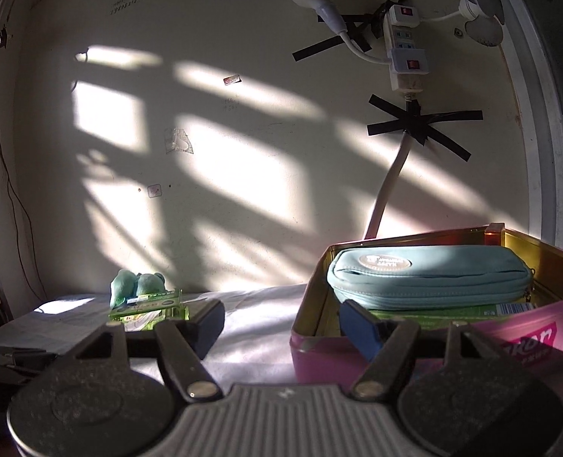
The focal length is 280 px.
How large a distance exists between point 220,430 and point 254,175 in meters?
0.47

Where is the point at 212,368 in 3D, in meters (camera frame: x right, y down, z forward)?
(-0.074, 0.148, 0.269)

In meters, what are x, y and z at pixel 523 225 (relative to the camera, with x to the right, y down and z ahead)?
(0.494, -0.014, 0.421)

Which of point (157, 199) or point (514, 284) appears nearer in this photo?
point (514, 284)

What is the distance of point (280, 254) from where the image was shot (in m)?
0.51

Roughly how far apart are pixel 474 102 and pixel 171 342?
22.74 inches

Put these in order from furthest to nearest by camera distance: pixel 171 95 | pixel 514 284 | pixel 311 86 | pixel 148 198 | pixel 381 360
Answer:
1. pixel 148 198
2. pixel 171 95
3. pixel 311 86
4. pixel 514 284
5. pixel 381 360

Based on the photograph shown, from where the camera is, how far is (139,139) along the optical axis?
0.51 meters

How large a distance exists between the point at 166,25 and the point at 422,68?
1.682 feet

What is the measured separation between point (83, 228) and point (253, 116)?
0.50m

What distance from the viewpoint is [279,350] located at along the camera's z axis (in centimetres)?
28.9

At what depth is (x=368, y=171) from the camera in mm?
459

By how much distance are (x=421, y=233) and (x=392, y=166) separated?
0.12 m

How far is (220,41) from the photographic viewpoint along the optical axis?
0.45 meters

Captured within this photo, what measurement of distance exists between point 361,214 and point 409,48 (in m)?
0.30

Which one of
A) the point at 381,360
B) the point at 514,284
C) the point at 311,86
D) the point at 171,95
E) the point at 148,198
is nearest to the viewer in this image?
the point at 381,360

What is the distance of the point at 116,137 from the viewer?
0.52 metres

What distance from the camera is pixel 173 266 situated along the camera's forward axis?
1.816 feet

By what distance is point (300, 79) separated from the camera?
446 mm

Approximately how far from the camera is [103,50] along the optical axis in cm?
48.2

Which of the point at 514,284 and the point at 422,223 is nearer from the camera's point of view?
the point at 514,284

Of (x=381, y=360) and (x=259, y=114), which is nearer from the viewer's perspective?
(x=381, y=360)

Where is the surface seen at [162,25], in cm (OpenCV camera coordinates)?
(-25.7, -44.1, 45.5)
